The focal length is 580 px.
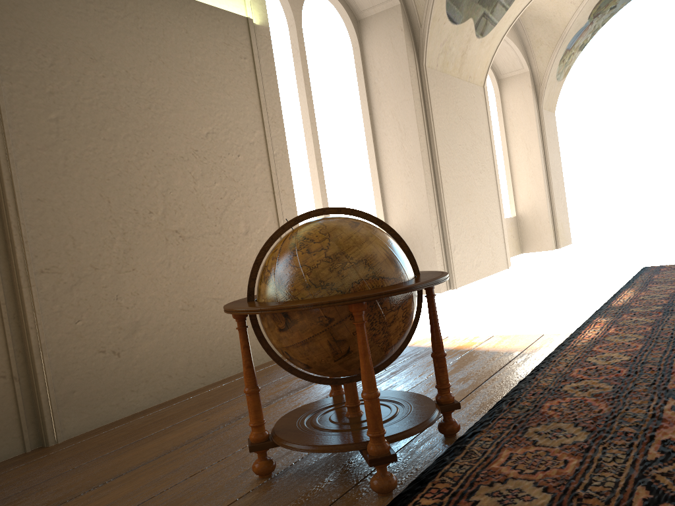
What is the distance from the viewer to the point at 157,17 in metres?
5.77

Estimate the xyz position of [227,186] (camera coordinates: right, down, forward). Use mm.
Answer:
(-1190, -852, 6337)

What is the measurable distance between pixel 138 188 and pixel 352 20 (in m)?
6.94

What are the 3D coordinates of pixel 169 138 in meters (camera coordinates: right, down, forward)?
(-1.65, -1.24, 5.75)

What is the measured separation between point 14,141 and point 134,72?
56.4 inches

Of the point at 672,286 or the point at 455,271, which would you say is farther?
the point at 455,271

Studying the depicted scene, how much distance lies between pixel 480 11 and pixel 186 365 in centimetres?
967

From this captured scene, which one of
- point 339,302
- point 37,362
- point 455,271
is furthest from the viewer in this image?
point 455,271

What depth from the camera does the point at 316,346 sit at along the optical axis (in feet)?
9.75

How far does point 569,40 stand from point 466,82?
6.10m

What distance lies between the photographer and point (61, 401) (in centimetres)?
461

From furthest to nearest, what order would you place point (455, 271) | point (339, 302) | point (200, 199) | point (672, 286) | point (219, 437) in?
1. point (455, 271)
2. point (672, 286)
3. point (200, 199)
4. point (219, 437)
5. point (339, 302)

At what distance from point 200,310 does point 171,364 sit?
2.04 ft

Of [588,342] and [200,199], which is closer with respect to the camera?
[588,342]

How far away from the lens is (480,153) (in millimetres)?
12715

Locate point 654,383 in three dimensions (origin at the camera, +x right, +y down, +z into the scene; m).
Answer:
(2.06, 0.77, 3.80)

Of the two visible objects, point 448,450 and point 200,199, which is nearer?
point 448,450

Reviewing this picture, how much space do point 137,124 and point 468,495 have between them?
441 centimetres

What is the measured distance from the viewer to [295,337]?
2992 mm

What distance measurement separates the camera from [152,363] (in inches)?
210

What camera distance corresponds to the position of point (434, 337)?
3432mm

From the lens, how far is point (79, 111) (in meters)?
4.98

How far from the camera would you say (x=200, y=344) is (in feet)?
19.1
